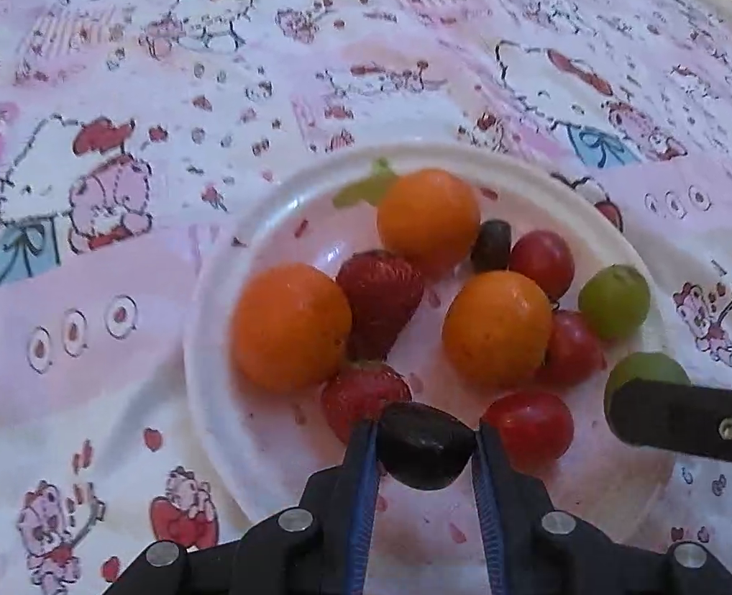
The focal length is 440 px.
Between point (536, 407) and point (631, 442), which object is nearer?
point (631, 442)

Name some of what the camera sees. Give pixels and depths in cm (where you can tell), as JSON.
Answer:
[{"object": "dark plum", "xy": [424, 445], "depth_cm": 10.6}, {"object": "lime", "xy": [648, 368], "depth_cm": 11.8}, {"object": "white plate", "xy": [249, 266]}, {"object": "cloth", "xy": [60, 439], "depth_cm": 13.7}, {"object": "green fruit", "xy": [613, 299], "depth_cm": 16.0}]

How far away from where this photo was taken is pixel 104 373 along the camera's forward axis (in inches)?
5.83

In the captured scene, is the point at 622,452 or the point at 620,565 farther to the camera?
the point at 622,452

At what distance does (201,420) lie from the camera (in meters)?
0.130

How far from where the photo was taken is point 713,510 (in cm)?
13.6

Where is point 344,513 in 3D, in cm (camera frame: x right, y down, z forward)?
(-0.5, 4.2, 7.9)

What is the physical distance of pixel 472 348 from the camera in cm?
14.8

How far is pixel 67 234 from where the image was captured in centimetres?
16.6

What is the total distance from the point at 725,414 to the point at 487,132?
7.60 inches

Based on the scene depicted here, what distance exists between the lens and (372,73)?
26.1 centimetres

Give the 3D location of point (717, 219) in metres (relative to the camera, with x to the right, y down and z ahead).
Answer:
(0.213, -0.053, 0.207)

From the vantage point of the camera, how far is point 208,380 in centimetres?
14.0

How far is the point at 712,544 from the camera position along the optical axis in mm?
127

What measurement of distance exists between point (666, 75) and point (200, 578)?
47.0 cm

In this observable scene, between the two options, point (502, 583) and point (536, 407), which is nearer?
point (502, 583)

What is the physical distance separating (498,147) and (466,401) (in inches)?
5.29

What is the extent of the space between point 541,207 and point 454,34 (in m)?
0.185
